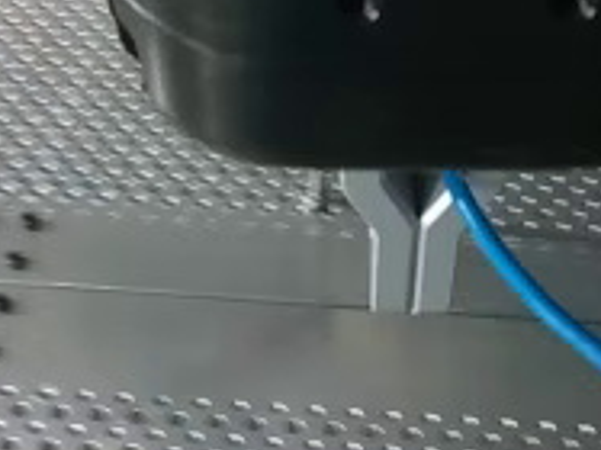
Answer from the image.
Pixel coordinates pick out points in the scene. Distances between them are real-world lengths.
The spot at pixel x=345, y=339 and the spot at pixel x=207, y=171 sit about 15.1 cm from each other.
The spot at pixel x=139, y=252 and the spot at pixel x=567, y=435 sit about 26.0 cm from each other.
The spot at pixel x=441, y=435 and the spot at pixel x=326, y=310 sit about 9.7 cm from each other.
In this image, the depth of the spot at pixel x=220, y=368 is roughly 52.1 cm.
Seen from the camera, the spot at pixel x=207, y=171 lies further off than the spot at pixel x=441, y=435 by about 12.0 cm.
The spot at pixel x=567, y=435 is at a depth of 49.6 cm.
